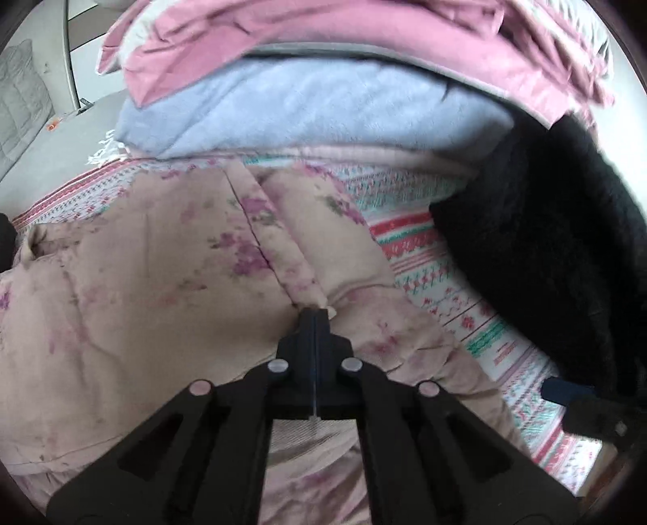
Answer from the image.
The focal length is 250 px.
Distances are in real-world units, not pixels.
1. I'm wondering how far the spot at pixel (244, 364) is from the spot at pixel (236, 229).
3.5 inches
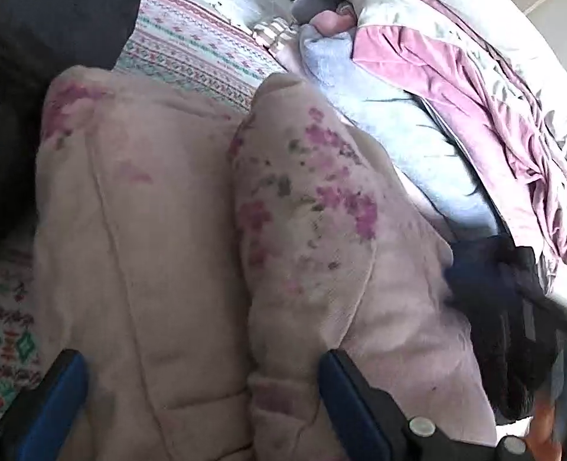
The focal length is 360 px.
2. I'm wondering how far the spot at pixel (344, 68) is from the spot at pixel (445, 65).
6.3 inches
